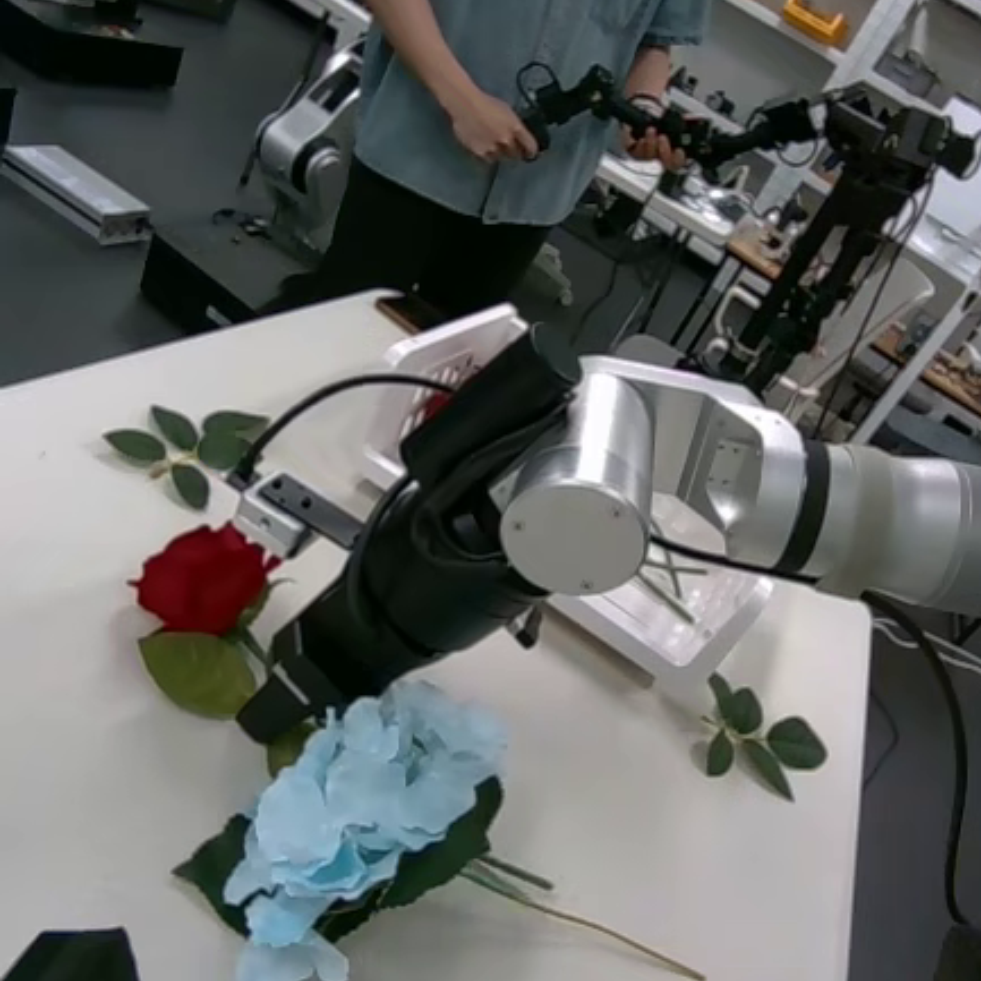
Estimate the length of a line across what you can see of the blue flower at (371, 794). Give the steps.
True size ~ 16.3 cm
Edge pixels: (238, 976), (445, 695)
Apparent size = sqrt((445 - 238)**2 + (976 - 695)**2) = 349 px
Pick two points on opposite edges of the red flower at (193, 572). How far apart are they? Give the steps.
True size ~ 5.8 cm
Edge pixels: (166, 551), (243, 613)
Apparent size = sqrt((243 - 166)**2 + (613 - 551)**2) = 99 px
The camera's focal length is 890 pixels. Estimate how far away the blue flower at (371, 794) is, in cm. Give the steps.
Distance from the camera = focal length * true size / apparent size = 890 * 16.3 / 349 = 41.6 cm
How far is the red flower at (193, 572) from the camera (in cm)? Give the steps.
Distance from the camera = focal length * true size / apparent size = 890 * 5.8 / 99 = 52.1 cm
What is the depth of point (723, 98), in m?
5.21
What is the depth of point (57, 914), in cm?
39.6
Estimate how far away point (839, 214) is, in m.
1.15
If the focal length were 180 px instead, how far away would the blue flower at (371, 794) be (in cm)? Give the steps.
Distance from the camera = focal length * true size / apparent size = 180 * 16.3 / 349 = 8.4 cm
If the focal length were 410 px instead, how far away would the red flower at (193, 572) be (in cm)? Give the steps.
Distance from the camera = focal length * true size / apparent size = 410 * 5.8 / 99 = 24.0 cm
